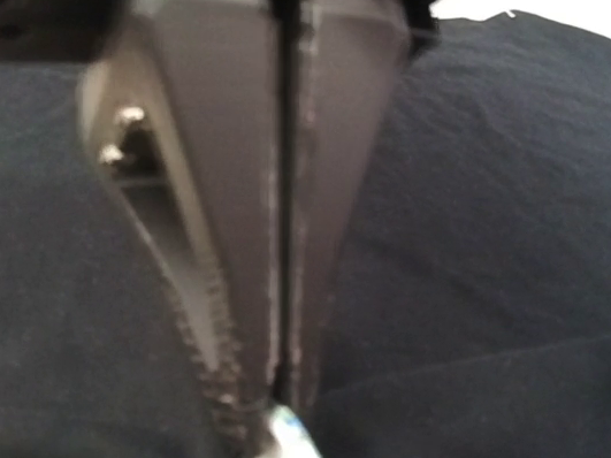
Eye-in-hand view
depth to the spot at pixel (12,330) ... 7.6 inches.
the spot at pixel (482,222) range from camera ... 10.3 inches.
the spot at pixel (117,452) distance from viewpoint ... 6.2 inches.
more distant: the spot at pixel (581,343) or the spot at pixel (176,246) ... The spot at pixel (581,343).
nearer the camera, the spot at pixel (504,17) or the spot at pixel (201,36) ... The spot at pixel (201,36).
